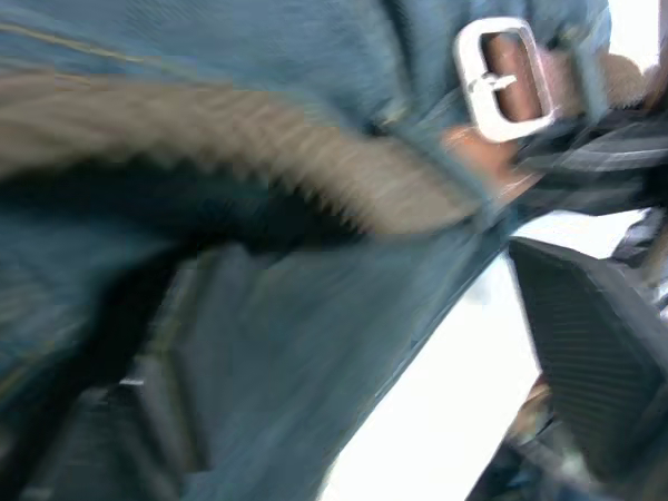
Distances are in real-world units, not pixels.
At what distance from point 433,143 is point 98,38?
0.10 metres

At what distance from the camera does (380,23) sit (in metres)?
0.13

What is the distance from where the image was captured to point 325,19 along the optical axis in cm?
10.9

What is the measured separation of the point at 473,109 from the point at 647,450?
11.7 centimetres

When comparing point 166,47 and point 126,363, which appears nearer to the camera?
point 126,363

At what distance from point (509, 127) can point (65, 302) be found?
5.69 inches

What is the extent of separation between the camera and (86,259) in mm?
75

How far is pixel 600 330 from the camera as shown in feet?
0.22

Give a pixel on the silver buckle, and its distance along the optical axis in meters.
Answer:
[497, 80], 0.154 meters

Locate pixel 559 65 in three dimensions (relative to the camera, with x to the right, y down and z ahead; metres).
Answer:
(0.091, -0.075, 0.174)

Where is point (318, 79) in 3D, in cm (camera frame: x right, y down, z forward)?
(-0.4, -4.3, 11.1)

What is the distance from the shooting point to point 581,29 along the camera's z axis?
0.669ft

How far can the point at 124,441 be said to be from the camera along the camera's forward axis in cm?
5.9

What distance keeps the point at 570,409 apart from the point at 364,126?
87 mm

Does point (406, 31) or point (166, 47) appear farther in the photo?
point (406, 31)

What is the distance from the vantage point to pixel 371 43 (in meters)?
0.12

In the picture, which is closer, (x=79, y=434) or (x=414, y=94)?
(x=79, y=434)

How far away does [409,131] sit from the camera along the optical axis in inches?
5.28
